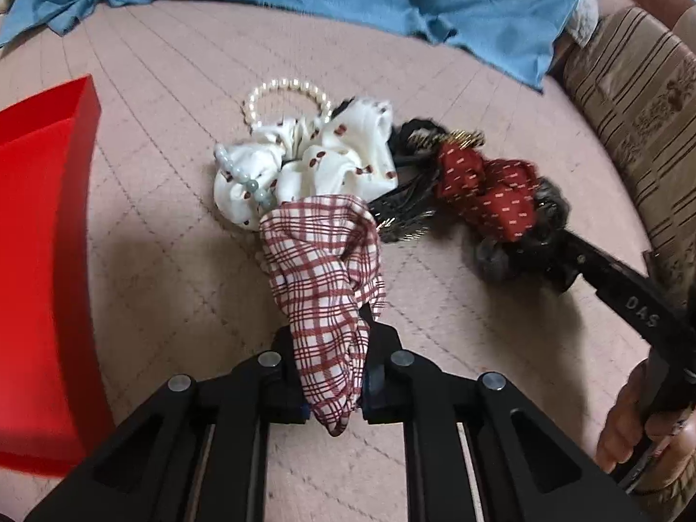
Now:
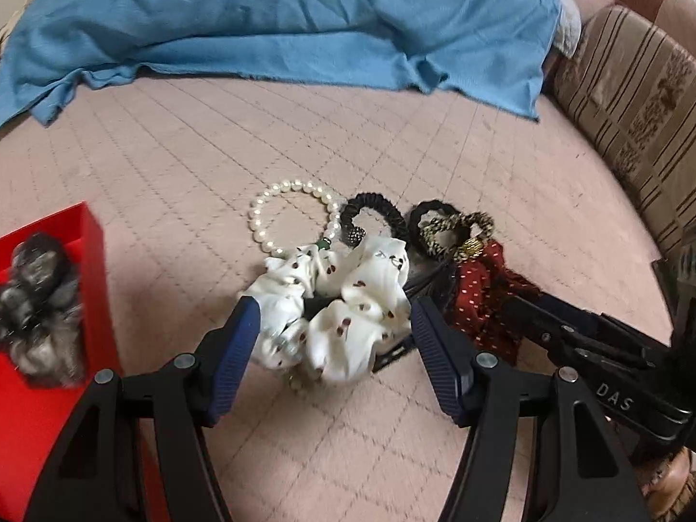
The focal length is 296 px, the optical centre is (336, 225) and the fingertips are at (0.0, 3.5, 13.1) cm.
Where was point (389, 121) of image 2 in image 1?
[393, 56]
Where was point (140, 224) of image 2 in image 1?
[137, 104]
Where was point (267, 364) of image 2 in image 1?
[232, 214]
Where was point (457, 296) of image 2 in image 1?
[441, 181]
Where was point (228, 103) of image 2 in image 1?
[240, 21]
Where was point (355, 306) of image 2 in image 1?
[337, 152]
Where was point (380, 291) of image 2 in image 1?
[360, 136]
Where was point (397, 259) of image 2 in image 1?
[380, 107]
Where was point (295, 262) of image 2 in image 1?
[280, 122]
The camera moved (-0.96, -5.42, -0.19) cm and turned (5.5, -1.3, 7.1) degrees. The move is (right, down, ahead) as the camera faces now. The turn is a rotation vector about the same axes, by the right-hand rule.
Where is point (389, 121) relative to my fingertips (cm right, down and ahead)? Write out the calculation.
Match in image 1: (393, 56)
Lens distortion: too large to triangulate
Estimated depth: about 29.9 cm
Right of the camera: about 5.6 cm
Down from the camera: about -11.1 cm
Offset = (right, down, depth) - fingertips = (5.6, -11.1, 29.9) - (0.0, 3.5, 13.1) = (5.6, -14.6, 16.8) cm
Between the fingers? no
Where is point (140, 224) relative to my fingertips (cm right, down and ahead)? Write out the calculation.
Match in image 1: (137, 104)
Lens distortion: too large to triangulate
Estimated depth: about 18.3 cm
Right of the camera: about -14.5 cm
Down from the camera: about 0.0 cm
Offset = (right, down, depth) - fingertips = (-14.5, 0.0, 18.3) - (0.0, 3.5, 13.1) = (-14.5, -3.5, 5.2) cm
Between the fingers? no
